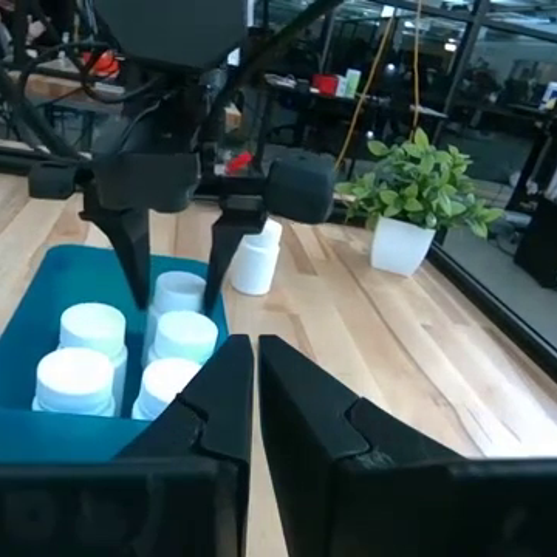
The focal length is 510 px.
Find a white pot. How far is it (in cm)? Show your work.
Position in the image: (399, 246)
Endpoints: (373, 241), (426, 254)
Size in pixels = √((426 − 373)² + (254 − 241)²) = 55 px
Real size ≈ 6.2 cm
Distance = focal length × real size ÷ size in pixels = 510 × 6.2 ÷ 55 = 57.5 cm
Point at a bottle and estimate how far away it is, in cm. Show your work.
Position in the image: (73, 392)
Endpoints: (37, 382), (112, 382)
Size in pixels = 112 − 37 = 75 px
Real size ≈ 3.2 cm
Distance = focal length × real size ÷ size in pixels = 510 × 3.2 ÷ 75 = 21.8 cm
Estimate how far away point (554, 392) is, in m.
0.43
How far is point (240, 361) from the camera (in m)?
0.09
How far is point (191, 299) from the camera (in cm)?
32.4
